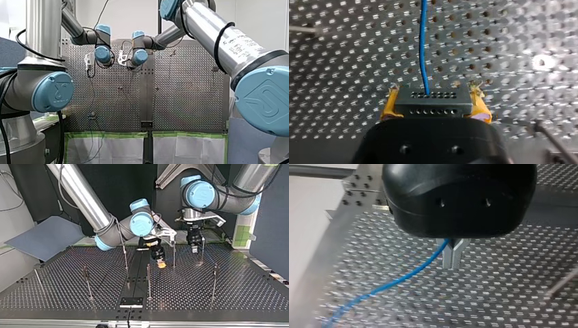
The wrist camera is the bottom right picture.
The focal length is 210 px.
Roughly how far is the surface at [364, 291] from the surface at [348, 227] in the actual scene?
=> Approximately 14.9 centimetres.
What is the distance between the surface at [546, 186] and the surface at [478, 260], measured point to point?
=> 30.0 centimetres
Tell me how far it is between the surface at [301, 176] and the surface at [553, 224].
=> Somewhere around 62.5 centimetres.
